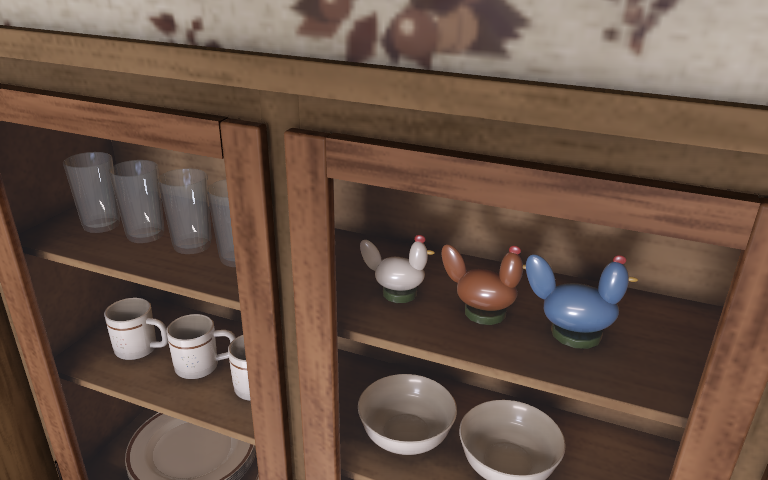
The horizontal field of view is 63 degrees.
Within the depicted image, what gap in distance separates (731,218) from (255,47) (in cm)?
46.1

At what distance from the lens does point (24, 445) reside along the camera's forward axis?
44.86 inches

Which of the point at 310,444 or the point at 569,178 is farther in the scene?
the point at 310,444

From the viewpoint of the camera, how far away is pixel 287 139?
0.65 meters

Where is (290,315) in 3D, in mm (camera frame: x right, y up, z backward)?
(-116, -94, -784)

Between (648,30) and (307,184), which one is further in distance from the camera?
(307,184)

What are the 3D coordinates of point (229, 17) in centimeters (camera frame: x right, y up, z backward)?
(-15.3, 22.0, -62.6)

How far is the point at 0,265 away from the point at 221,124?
1.658 feet

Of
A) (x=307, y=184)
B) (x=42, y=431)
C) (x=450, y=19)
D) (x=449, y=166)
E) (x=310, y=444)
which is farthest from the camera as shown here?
(x=42, y=431)

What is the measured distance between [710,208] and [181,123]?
531mm

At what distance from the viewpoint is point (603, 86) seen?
1.708 ft

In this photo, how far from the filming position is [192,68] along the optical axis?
2.136 feet

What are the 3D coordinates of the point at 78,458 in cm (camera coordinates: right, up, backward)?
(-54.1, -38.7, -111.9)

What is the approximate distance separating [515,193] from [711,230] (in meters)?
0.17

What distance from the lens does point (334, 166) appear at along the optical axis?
0.64 meters

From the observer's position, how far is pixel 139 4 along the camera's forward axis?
660 mm

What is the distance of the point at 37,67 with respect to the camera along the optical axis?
76.8 cm

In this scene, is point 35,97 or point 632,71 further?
point 35,97

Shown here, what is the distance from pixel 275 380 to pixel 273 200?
248mm

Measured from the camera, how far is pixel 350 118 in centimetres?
63.5

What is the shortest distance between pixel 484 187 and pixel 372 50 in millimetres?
164

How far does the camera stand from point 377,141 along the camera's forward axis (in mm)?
623

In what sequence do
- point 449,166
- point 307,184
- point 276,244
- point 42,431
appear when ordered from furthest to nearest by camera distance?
point 42,431 → point 276,244 → point 307,184 → point 449,166
